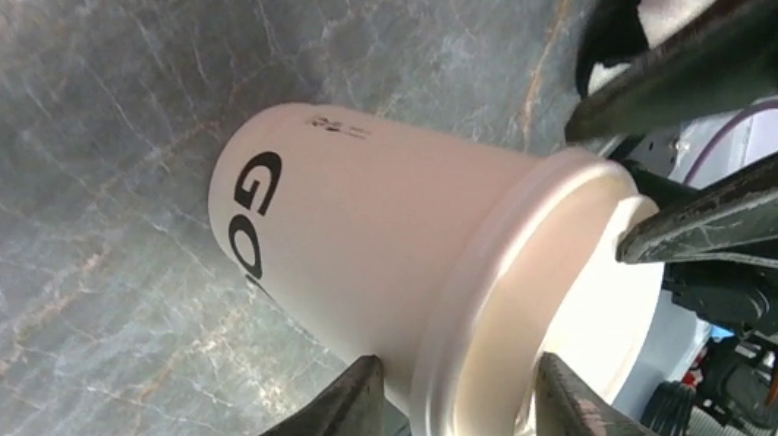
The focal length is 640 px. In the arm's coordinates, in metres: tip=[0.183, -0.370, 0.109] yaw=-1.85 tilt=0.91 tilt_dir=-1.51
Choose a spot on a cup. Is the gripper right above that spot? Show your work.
Cup: pixel (333, 240)
Where the gripper would land: (235, 242)
Gap right in the image ≈ -0.002 m
Gap up in the image ≈ 0.021 m
Image right, in the arm's axes = (cos(yaw), sin(yaw)) = (cos(-1.85), sin(-1.85)) = (-0.276, -0.961)
Image up, in the arm's axes = (-sin(yaw), cos(yaw)) = (0.961, -0.276)
Move = gap right × image right + gap up × image up = -0.002 × (-0.276, -0.961) + 0.021 × (0.961, -0.276) = (0.021, -0.004) m
Goal = tip + move = (0.183, -0.370) + (0.021, -0.004) = (0.204, -0.374) m
Length of the move = √(0.021² + (-0.004)²) = 0.021 m
Lined up (within 0.02 m)? 0.021 ≥ 0.02, so no
